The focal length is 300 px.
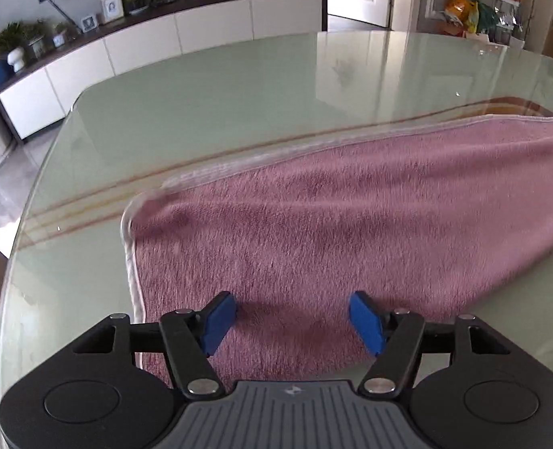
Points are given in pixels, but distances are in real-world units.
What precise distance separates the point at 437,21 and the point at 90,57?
2.340m

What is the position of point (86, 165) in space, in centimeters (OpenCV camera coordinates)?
(-19.9, -6.2, 26.5)

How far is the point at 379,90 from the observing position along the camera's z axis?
0.997 ft

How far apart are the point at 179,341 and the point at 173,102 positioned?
31.3cm

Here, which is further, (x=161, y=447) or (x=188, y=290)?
(x=188, y=290)

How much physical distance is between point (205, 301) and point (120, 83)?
0.412 m

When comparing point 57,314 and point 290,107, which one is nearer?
point 57,314

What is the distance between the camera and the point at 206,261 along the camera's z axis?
0.177 metres

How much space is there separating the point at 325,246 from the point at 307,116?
0.152 metres

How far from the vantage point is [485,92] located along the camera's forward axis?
0.312 meters

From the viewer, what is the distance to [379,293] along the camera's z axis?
15.5 centimetres

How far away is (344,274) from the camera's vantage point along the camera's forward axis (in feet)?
0.538

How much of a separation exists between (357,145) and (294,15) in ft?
4.728

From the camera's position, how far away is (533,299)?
137 mm

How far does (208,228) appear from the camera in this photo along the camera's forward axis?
193 mm

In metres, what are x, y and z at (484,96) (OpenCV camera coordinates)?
(0.276, -0.174, 0.305)

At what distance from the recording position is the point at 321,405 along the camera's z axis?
0.054 m

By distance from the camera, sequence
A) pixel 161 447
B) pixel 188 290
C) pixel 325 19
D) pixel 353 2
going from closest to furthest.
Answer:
pixel 161 447 → pixel 188 290 → pixel 325 19 → pixel 353 2

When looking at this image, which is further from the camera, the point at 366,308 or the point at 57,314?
the point at 57,314

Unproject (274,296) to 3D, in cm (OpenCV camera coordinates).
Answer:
(-0.1, 3.9, 15.9)

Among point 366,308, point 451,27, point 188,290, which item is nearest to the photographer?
point 366,308

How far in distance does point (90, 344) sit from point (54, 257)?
0.563ft

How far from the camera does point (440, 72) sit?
0.349m
